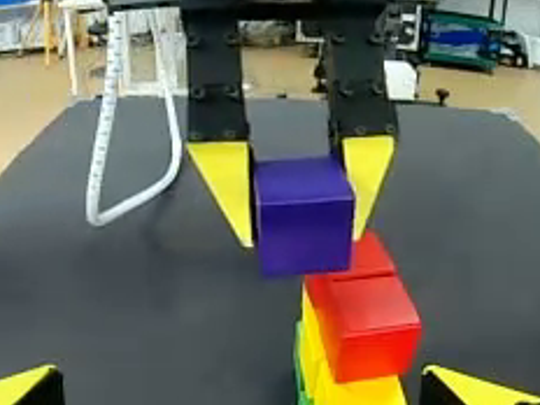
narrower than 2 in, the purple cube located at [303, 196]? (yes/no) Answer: yes
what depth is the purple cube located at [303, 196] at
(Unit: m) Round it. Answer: 0.15 m
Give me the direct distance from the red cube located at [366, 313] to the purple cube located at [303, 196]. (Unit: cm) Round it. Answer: 6 cm
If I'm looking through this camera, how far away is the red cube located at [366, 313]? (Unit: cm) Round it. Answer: 18 cm
